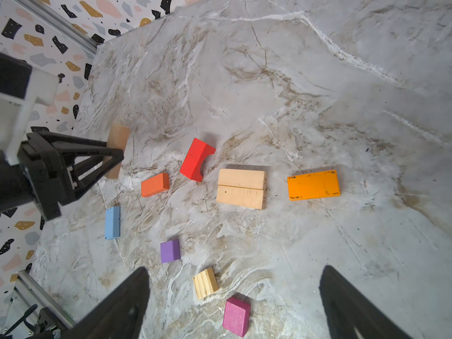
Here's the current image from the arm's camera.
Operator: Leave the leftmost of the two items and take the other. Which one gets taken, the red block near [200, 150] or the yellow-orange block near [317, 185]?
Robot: the yellow-orange block
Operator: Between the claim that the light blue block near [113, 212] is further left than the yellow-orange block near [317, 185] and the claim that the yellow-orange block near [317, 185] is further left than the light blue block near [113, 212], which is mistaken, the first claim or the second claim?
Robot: the second claim
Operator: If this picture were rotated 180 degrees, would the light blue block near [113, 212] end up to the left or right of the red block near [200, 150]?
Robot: right
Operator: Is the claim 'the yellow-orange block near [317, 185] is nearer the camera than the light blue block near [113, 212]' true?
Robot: yes
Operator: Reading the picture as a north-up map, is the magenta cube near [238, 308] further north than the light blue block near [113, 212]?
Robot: no
